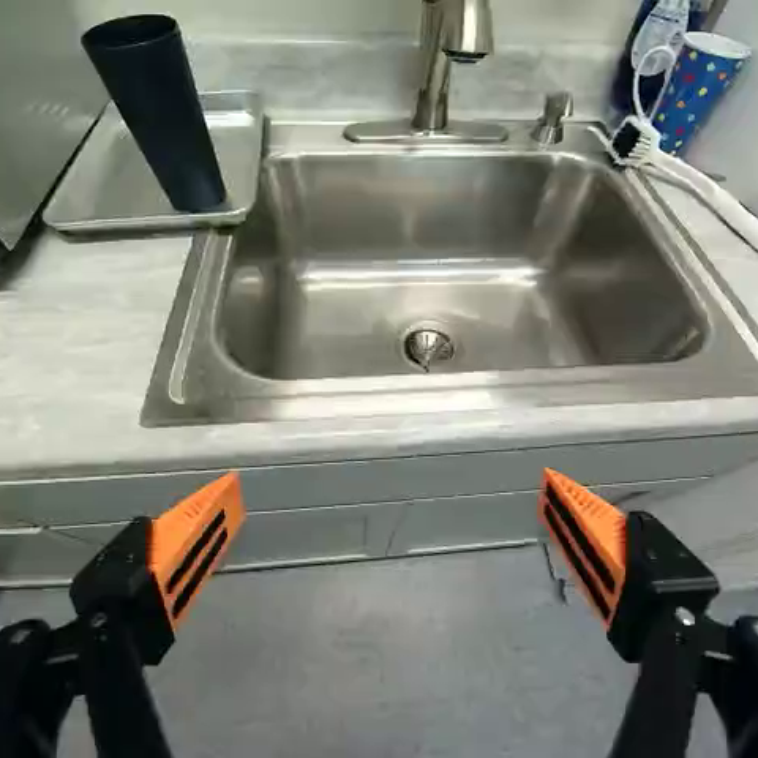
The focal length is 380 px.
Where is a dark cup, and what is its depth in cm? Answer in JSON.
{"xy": [136, 51], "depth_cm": 32.5}
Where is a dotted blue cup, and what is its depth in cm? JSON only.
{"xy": [711, 59], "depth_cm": 46.9}
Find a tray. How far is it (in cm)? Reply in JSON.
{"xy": [108, 193], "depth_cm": 48.6}
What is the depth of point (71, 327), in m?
0.378
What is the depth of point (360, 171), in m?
0.587
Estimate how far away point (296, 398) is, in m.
0.345
